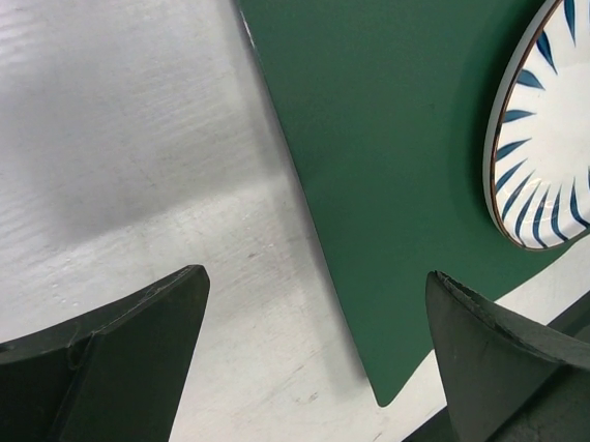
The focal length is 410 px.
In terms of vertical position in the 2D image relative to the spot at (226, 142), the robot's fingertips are further down.
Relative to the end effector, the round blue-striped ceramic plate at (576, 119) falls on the right.
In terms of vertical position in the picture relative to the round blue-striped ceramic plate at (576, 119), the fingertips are further down.
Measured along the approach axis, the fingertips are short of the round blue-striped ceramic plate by 16.6 cm.
